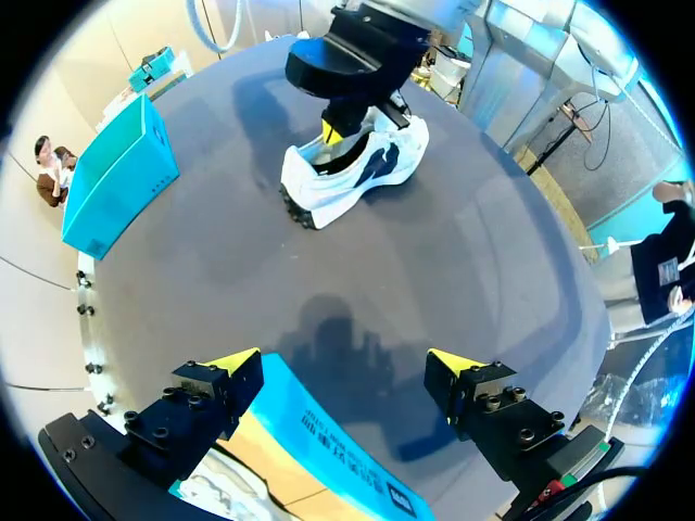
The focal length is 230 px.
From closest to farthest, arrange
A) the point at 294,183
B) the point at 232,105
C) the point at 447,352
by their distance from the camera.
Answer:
the point at 294,183 < the point at 447,352 < the point at 232,105

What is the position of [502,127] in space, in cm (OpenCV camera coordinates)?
(58.1, -51.3, 58.9)

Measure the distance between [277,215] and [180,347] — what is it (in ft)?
0.869

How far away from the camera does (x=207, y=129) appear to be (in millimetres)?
406

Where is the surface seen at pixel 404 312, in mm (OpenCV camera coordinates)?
(80, 64, 304)

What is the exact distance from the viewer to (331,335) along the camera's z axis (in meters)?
0.292

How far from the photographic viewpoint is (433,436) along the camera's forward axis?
0.821 ft

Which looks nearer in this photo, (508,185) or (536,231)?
(536,231)

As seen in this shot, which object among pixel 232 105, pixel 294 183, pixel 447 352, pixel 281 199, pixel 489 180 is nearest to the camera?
pixel 294 183

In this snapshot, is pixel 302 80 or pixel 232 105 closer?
pixel 302 80

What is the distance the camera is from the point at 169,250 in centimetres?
31.9

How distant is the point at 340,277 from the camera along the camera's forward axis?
0.315 meters

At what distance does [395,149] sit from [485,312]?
0.284 meters

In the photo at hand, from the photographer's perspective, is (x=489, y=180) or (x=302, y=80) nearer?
(x=302, y=80)

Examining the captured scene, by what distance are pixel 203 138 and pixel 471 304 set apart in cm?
63.6

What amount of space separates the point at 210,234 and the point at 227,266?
6.9 cm

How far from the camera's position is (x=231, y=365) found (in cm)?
8.1

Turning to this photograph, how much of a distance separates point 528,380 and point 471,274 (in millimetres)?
233

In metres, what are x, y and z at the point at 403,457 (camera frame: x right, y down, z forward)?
(0.084, 0.280, 0.240)

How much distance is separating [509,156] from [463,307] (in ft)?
1.350

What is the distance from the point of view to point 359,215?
34.3 cm

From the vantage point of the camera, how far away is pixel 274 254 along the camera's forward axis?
12.66 inches

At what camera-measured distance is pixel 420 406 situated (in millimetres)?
265
